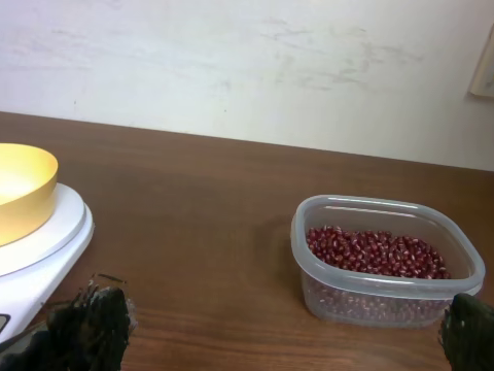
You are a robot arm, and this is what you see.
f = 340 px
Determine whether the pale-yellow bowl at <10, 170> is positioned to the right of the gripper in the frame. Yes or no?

No

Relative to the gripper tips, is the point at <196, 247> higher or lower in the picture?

Higher

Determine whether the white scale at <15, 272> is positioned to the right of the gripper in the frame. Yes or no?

No

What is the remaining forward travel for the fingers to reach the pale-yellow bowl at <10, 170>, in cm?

22.5 cm

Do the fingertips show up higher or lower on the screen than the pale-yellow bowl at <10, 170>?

Lower

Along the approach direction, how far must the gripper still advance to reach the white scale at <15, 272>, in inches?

5.5 in

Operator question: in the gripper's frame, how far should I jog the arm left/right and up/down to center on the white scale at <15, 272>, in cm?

22.1 cm to the left; 10.3 cm down

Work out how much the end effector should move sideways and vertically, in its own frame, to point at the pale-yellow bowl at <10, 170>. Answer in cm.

27.4 cm to the left; 5.0 cm down

